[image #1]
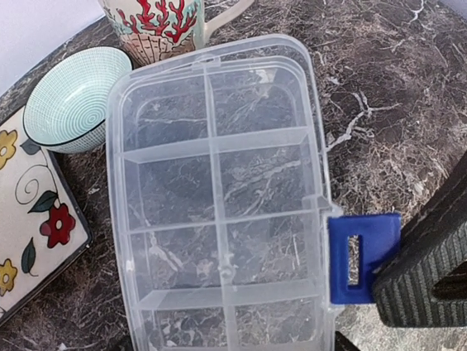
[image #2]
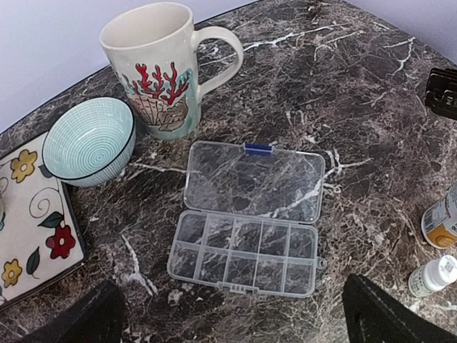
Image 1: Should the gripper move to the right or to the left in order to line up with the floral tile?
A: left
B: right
A: left
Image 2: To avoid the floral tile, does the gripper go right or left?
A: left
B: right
B: right
